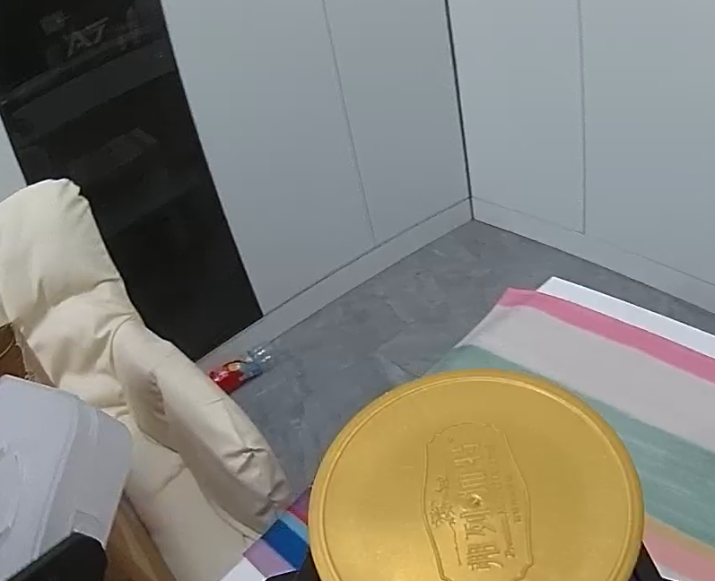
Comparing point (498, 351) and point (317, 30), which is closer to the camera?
point (498, 351)

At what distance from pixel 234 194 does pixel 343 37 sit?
1.484 ft

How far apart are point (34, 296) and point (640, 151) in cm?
119.7

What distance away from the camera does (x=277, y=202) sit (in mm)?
1320

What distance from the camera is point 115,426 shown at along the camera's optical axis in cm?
15.7

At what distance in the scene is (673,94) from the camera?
0.970 meters

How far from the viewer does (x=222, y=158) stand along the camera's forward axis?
1.199m

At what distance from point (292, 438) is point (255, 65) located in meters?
0.822

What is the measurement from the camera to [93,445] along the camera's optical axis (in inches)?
5.89

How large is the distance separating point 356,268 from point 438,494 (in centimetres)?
145.5

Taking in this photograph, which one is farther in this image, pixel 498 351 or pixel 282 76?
pixel 282 76

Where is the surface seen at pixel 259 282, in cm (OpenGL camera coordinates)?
(-24.5, 2.4, -137.0)

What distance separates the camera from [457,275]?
148.5 centimetres

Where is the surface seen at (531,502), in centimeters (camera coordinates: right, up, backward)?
(2.7, -3.4, -8.0)

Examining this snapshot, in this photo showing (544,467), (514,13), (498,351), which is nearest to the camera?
(544,467)

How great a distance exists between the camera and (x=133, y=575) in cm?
34.1

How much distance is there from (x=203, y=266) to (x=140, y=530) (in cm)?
84.8

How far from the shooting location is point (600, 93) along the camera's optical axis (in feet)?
3.702

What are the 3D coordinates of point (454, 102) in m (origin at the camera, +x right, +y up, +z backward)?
(0.257, 0.552, -1.526)

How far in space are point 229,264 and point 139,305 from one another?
0.236 metres

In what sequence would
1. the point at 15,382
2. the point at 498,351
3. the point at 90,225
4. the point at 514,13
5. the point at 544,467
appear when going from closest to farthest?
the point at 544,467 → the point at 15,382 → the point at 498,351 → the point at 90,225 → the point at 514,13

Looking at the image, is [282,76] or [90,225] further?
[282,76]

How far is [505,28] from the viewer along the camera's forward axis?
126.0 cm
